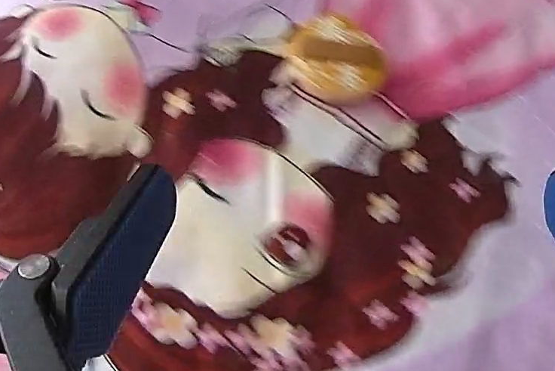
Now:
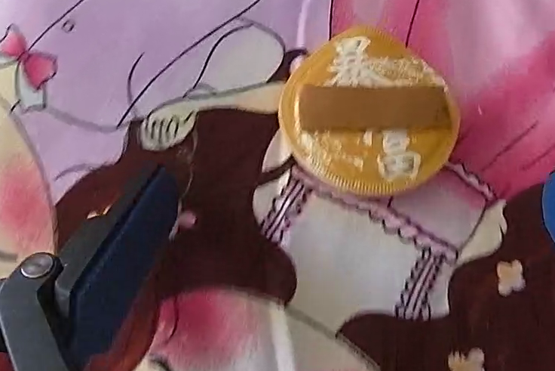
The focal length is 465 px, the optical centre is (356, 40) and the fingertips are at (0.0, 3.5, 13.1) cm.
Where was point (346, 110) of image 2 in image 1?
[324, 50]
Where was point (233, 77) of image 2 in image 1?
[260, 33]
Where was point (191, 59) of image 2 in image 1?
[235, 20]
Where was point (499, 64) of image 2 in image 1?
[419, 49]
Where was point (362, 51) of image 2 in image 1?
[335, 25]
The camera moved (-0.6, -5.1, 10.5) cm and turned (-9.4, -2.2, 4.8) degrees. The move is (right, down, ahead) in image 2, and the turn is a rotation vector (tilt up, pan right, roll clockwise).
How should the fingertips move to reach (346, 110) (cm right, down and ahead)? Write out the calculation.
Match in image 1: (324, 50)
Lens distortion: small
Without the rotation = (324, 50) rotated by (9.4, 2.2, -4.8) degrees = (339, -25)
Disparity in y = -25 − 110 = -135 px
Pixels from centre = -25 − 40 = -65 px
Depth = (focal length × move down − pixels from centre × move ahead) ÷ disparity = (465 × (-5.1) − (-65) × 10.5) ÷ (-135) = (-2371.5 − (-682.5)) ÷ (-135) = -1689 ÷ (-135) = 12.5 cm
Right of the camera = (x − centre x) × depth ÷ focal length = (346 − 356) × 12.5 ÷ 465 = -0.3 cm
Down from the camera = (y − centre y) × depth ÷ focal length = (110 − 40) × 12.5 ÷ 465 = 1.9 cm
Offset = (right, down, depth) − fingertips = (-0.3, 1.9, 12.5) − (0.0, 3.5, 13.1) = (-0.3, -1.6, -0.6) cm
Between the fingers? maybe
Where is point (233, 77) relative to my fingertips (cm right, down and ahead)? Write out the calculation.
Match in image 1: (260, 33)
Lens distortion: small
Without the rotation = (260, 33) rotated by (9.4, 2.2, -4.8) degrees = (274, -36)
Disparity in y = -36 − 77 = -113 px
Pixels from centre = -36 − 40 = -76 px
Depth = (focal length × move down − pixels from centre × move ahead) ÷ disparity = (465 × (-5.1) − (-76) × 10.5) ÷ (-113) = (-2371.5 − (-798)) ÷ (-113) = -1573.5 ÷ (-113) = 13.9 cm
Right of the camera = (x − centre x) × depth ÷ focal length = (233 − 356) × 13.9 ÷ 465 = -3.7 cm
Down from the camera = (y − centre y) × depth ÷ focal length = (77 − 40) × 13.9 ÷ 465 = 1.1 cm
Offset = (right, down, depth) − fingertips = (-3.7, 1.1, 13.9) − (0.0, 3.5, 13.1) = (-3.7, -2.4, 0.8) cm
Between the fingers? no
